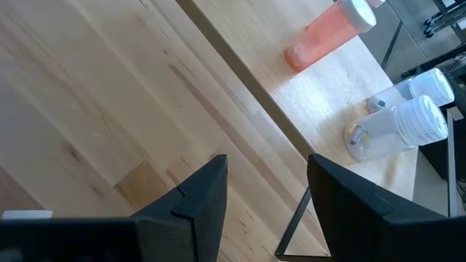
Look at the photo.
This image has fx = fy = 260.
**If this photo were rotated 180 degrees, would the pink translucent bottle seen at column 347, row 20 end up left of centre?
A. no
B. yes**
B

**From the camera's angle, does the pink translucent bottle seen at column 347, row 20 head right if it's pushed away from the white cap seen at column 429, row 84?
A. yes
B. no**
B

